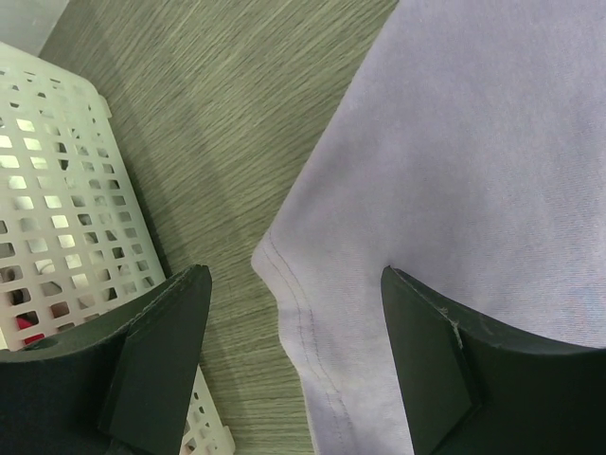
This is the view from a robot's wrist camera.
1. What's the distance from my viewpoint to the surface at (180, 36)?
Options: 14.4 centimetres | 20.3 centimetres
20.3 centimetres
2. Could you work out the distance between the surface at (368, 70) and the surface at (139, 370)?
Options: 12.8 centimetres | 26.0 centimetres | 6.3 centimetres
12.8 centimetres
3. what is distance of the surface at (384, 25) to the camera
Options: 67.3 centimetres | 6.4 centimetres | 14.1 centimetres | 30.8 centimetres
14.1 centimetres
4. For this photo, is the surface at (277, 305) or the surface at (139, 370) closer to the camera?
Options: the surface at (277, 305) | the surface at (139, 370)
the surface at (139, 370)
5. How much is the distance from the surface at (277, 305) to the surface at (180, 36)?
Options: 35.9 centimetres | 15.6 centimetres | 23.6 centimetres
15.6 centimetres
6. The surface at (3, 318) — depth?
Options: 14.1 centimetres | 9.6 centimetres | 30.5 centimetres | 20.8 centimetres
14.1 centimetres
